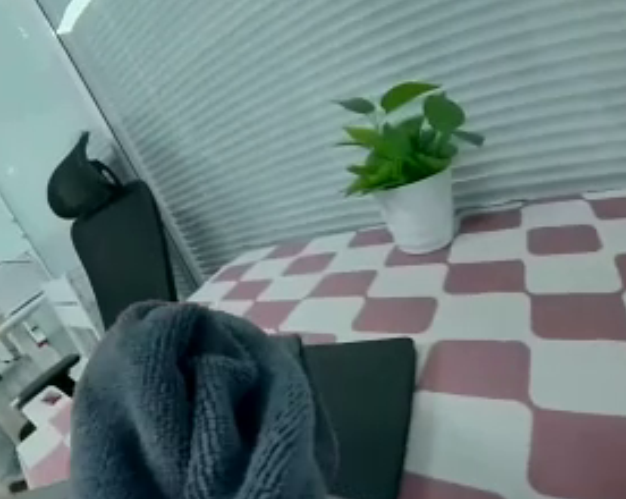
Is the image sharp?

No, it looks somewhat soft and blurry.

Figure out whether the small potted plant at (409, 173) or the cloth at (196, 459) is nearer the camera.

the cloth

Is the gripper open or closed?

The gripper's jaws can't be seen, so it isn't possible to tell.

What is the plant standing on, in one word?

Table

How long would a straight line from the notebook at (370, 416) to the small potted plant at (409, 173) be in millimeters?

302 mm

